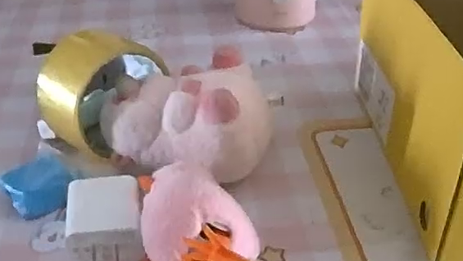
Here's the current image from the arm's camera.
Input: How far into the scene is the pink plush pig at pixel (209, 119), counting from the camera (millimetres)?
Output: Approximately 362mm.
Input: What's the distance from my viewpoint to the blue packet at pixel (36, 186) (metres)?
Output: The blue packet at pixel (36, 186) sits about 0.378m away.
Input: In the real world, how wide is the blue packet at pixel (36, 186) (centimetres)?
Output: It's about 4.4cm across.
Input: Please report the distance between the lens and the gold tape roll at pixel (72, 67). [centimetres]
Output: Close to 38.4cm.
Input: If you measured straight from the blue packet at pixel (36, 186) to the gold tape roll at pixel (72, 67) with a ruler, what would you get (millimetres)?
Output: Around 78mm, point to point.
